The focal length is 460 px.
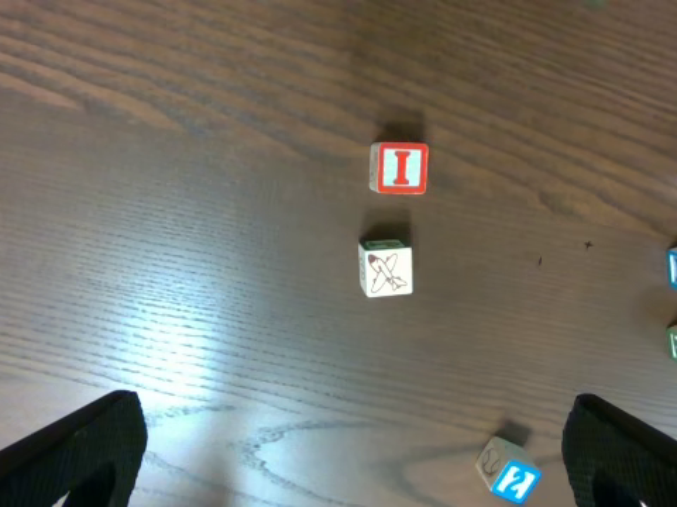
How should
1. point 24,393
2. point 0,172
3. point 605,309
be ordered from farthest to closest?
point 605,309, point 24,393, point 0,172

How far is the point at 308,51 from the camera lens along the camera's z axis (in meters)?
0.28

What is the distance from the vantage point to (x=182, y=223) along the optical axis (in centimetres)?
29.7

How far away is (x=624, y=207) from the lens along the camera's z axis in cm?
32.4

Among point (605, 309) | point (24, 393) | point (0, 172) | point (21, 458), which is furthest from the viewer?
point (605, 309)

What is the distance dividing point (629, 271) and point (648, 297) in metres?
0.03

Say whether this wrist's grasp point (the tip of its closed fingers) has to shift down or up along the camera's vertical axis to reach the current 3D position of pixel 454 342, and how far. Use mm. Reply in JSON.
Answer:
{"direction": "down", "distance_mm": 32}

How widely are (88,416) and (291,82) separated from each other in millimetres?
245

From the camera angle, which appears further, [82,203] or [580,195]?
[580,195]

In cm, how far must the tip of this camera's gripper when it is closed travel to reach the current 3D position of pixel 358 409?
25.8

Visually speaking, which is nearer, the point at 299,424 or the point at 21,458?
the point at 21,458

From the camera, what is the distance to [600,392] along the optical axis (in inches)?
14.08

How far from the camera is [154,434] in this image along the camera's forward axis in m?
0.33

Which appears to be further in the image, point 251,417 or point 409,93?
point 251,417

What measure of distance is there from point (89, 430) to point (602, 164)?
0.34 meters

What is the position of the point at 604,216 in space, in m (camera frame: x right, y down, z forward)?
(0.192, -0.027, 0.324)

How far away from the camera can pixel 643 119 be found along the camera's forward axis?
1.021 ft

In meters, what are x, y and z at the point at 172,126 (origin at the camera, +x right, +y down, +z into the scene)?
(-0.102, -0.078, 0.283)

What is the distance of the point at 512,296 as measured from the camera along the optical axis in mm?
331

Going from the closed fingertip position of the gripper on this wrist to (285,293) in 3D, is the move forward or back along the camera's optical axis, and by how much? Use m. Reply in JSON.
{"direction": "forward", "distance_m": 0.219}

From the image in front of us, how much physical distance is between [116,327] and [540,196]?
30.3cm

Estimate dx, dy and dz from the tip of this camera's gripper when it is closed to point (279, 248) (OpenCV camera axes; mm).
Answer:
(-40, -37, 211)

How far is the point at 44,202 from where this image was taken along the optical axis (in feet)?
0.94

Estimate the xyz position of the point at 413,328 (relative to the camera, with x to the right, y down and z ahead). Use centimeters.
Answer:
(5.5, 5.4, 32.9)

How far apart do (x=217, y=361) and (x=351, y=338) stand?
0.310 feet

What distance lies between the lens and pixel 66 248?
0.29 meters

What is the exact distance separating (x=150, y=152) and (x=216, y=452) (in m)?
0.22
